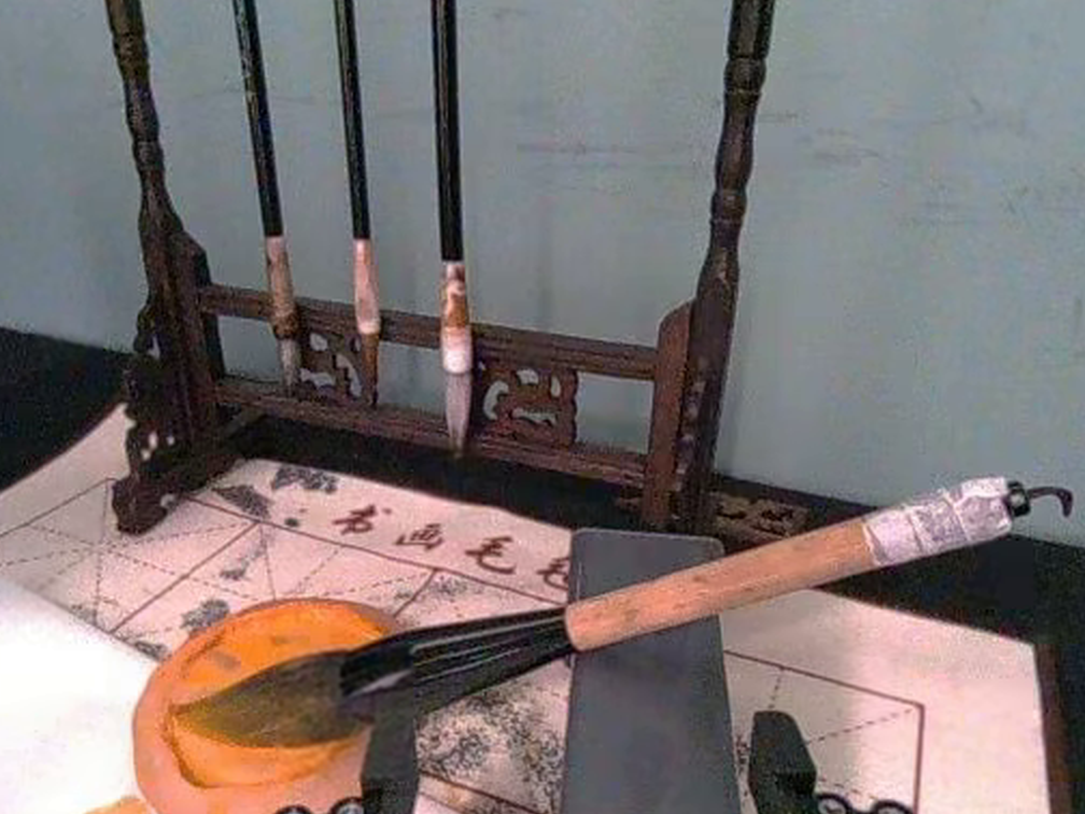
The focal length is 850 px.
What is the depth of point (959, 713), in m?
0.303
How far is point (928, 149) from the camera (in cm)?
35.7
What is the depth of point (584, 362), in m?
0.334
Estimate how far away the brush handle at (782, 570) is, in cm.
20.7
